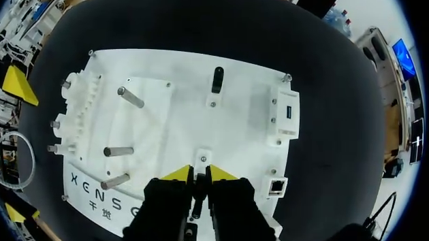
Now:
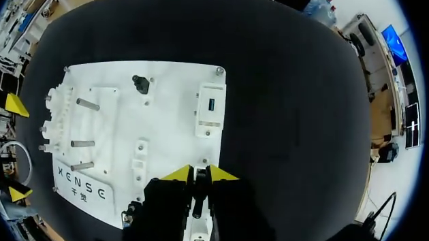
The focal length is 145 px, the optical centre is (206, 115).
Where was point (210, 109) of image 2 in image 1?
[288, 117]
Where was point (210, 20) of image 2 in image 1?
[266, 24]
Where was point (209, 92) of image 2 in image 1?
[286, 99]
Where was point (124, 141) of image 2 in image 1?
[179, 148]
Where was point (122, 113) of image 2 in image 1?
[177, 113]
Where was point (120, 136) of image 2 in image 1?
[173, 142]
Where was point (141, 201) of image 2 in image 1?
[193, 219]
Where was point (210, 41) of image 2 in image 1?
[271, 46]
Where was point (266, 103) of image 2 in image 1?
[320, 114]
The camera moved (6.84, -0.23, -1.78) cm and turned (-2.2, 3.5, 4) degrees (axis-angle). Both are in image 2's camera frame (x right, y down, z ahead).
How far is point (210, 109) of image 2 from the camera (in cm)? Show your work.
In image 1: (288, 117)
Lens distortion: too large to triangulate
Depth ≈ 14.7 cm
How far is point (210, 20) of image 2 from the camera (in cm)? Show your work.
In image 1: (266, 24)
Lens distortion: too large to triangulate
Depth ≈ 20.0 cm
